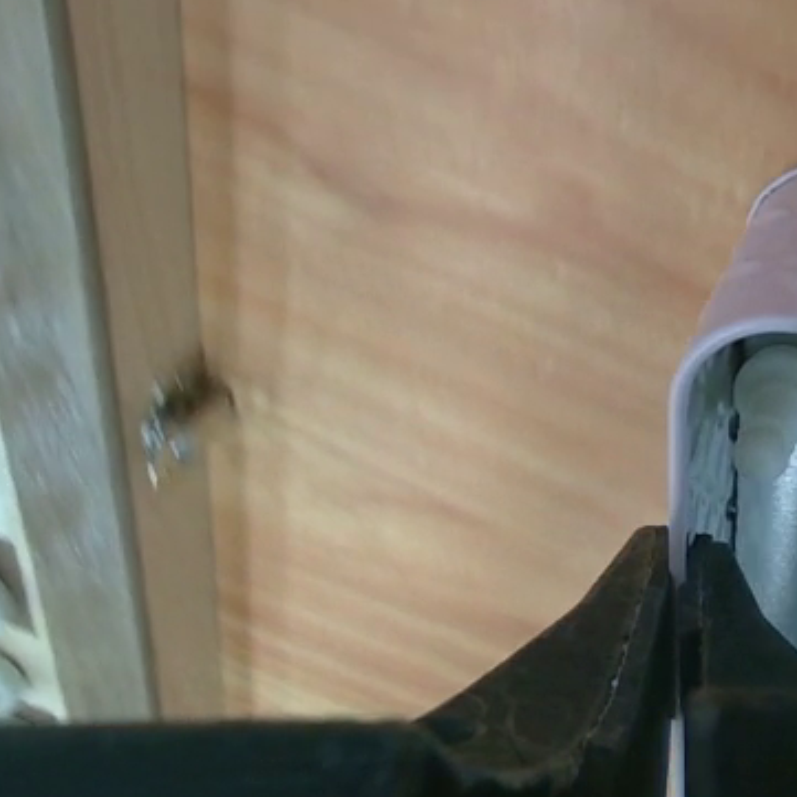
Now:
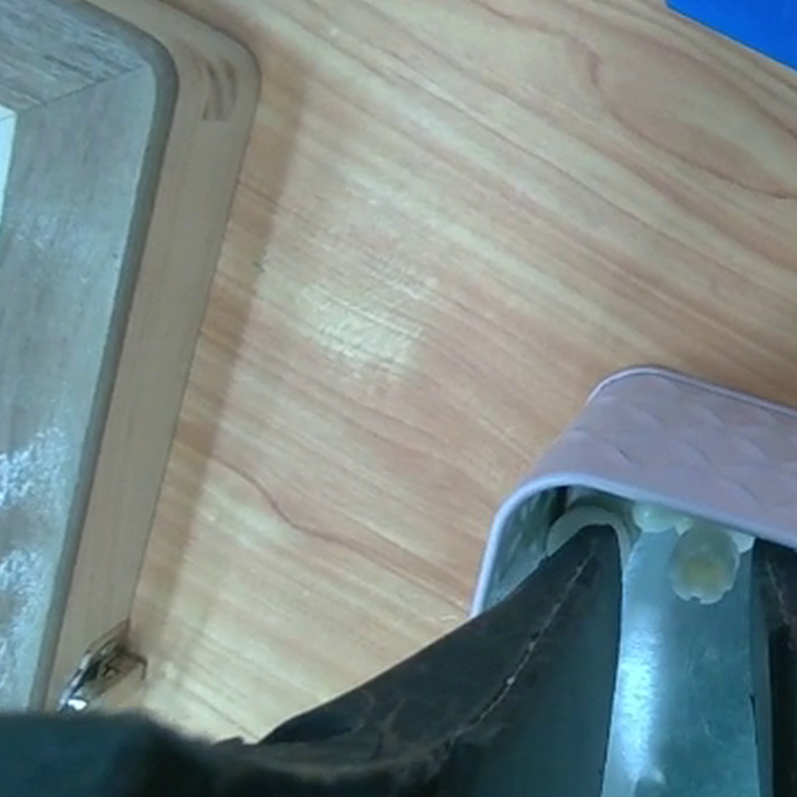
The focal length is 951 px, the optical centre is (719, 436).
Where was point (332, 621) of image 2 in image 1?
[418, 315]
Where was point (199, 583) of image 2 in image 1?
[262, 289]
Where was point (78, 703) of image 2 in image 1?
[167, 444]
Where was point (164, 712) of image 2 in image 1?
[264, 449]
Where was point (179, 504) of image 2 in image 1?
[215, 190]
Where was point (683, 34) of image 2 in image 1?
out of view
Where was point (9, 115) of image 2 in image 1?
out of view
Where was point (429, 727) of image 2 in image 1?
on the gripper
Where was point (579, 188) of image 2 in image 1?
out of view
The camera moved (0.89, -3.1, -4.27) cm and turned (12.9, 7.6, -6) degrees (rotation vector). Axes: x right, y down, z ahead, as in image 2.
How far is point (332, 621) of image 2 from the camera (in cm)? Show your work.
Same point in image 1: (418, 315)
Lens distortion: small
With the camera's turn undone = (418, 315) rotated by (-12.9, -7.6, 6) degrees = (279, 490)
Parallax in y = 490 - 621 = -131 px
Pixels from centre = 490 - 436 = 54 px
Depth = (focal length · move down - pixels from centre · move ahead) / parallax = (951 · (-3.1) - 54 · (-4.27)) / (-131) = (-2948.1 - (-230.58)) / (-131) = -2717.52 / (-131) = 20.7 cm
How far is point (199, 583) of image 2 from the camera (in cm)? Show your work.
Same point in image 1: (262, 289)
Lens distortion: small
With the camera's turn undone = (262, 289) rotated by (-12.9, -7.6, 6) degrees = (112, 445)
Parallax in y = 445 - 583 = -138 px
Pixels from centre = 445 - 436 = 9 px
Depth = (focal length · move down - pixels from centre · move ahead) / parallax = (951 · (-3.1) - 9 · (-4.27)) / (-138) = (-2948.1 - (-38.43)) / (-138) = -2909.67 / (-138) = 21.1 cm
